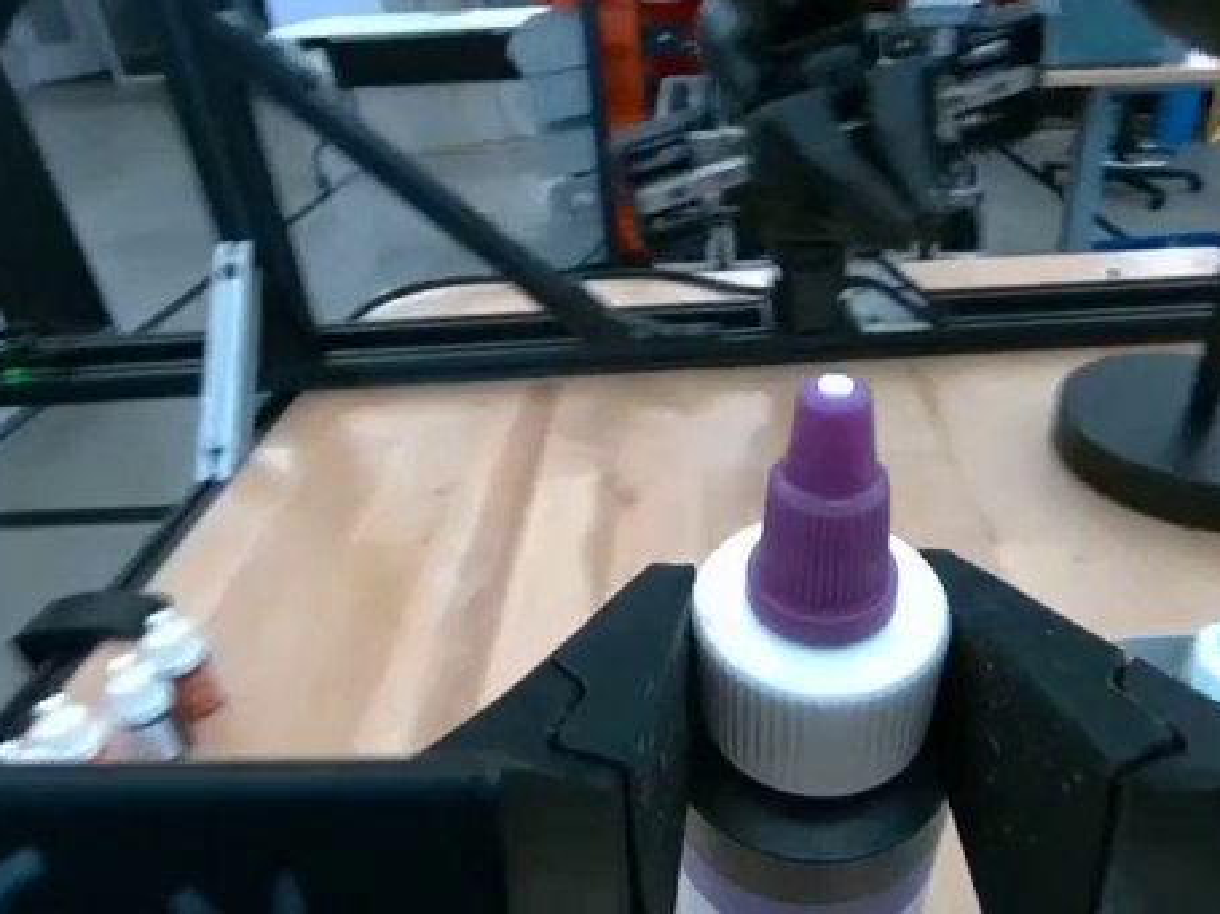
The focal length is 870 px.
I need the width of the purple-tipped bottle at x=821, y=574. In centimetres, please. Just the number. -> 1.1
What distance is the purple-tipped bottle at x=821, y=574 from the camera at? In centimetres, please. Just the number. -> 8.1
